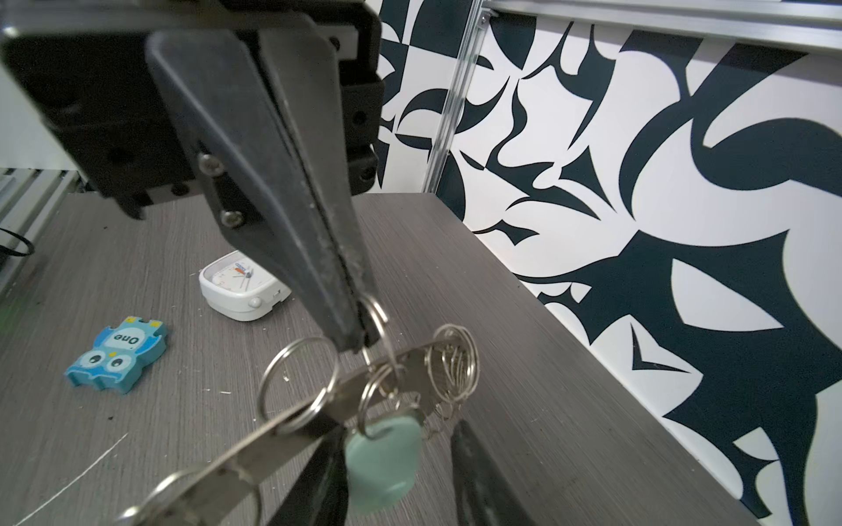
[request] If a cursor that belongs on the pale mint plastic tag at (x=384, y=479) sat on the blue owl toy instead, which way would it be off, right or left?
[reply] Left
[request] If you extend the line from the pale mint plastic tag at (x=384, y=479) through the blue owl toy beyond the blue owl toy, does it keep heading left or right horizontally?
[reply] Left
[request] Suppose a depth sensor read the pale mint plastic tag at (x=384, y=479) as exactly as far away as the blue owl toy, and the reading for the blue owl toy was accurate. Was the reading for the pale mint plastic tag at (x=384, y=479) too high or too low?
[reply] Too high
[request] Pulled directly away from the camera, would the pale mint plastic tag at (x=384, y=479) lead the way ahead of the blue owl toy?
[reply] No
